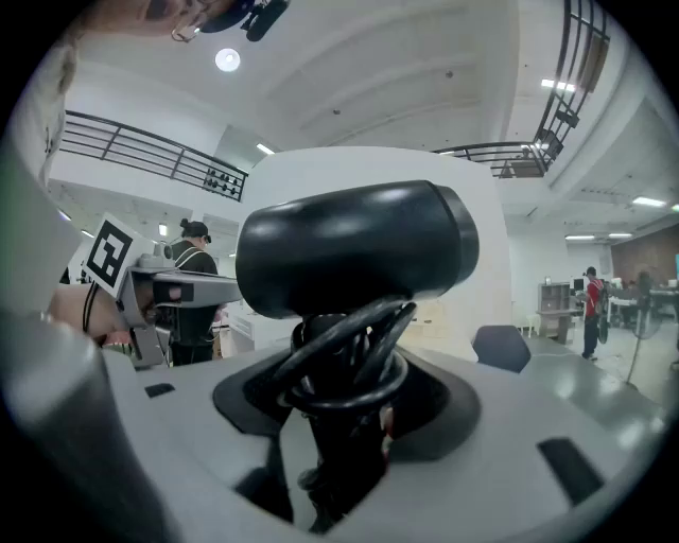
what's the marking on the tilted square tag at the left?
black-and-white fiducial-style pattern

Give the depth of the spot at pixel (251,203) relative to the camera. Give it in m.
Approximately 2.809 m

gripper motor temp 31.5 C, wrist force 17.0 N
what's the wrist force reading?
The wrist force reads 17.0 N.

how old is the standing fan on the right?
can't tell from the photo

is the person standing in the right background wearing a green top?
No, the top is red.

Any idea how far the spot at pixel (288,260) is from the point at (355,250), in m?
Approximately 0.036 m

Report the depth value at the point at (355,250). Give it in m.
Approximately 0.077 m

